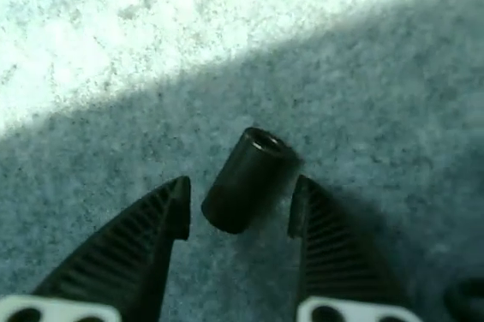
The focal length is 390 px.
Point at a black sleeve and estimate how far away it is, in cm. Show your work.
Pixel: (247, 178)
Edges: (223, 231), (278, 139)
Size in the image = sqrt((278 - 223)**2 + (231 - 139)**2) = 107 px
Real size ~ 3.7 cm
Depth = focal length * real size / size in the image = 390 * 3.7 / 107 = 13.5 cm
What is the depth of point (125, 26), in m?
0.14
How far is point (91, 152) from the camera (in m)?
0.16
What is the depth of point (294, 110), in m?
0.13
